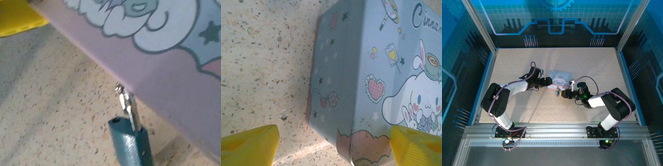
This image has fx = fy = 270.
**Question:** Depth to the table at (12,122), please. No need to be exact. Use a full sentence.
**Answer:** Looking through the camera, the table at (12,122) is about 281 millimetres away.

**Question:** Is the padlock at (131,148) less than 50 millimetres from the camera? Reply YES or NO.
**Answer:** NO

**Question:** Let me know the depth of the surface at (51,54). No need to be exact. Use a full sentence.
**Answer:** Measured from the camera, the surface at (51,54) is 275 millimetres away.

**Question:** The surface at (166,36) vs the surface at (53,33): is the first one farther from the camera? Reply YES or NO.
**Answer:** NO

